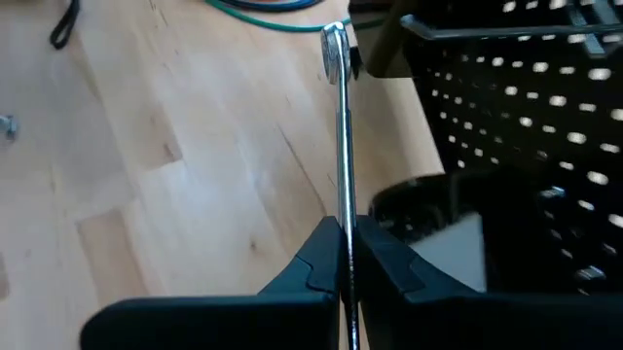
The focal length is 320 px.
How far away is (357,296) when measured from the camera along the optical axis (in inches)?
3.51

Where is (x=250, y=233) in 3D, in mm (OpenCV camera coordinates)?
(-54, 47, 255)

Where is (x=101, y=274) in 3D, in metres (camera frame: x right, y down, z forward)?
(-0.153, 0.070, 0.222)

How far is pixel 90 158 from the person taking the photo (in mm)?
247

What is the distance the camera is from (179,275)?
233 millimetres

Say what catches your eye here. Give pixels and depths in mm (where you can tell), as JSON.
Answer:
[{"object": "black bin", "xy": [458, 228], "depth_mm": 189}, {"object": "silver wrench", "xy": [340, 127]}]

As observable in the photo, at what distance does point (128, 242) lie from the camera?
23.3 centimetres

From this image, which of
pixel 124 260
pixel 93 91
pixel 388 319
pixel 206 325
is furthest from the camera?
pixel 93 91

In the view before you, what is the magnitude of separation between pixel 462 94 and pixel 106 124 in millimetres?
301

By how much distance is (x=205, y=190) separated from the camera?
10.21 inches

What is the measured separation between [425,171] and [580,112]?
14.4 centimetres

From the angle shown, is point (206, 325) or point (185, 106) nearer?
point (206, 325)

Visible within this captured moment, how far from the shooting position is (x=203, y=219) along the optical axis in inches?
9.88

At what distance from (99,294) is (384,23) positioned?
0.885ft

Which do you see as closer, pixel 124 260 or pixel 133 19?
pixel 124 260

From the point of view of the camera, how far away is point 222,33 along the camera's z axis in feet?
1.042

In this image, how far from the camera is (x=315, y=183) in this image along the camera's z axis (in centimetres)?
28.4
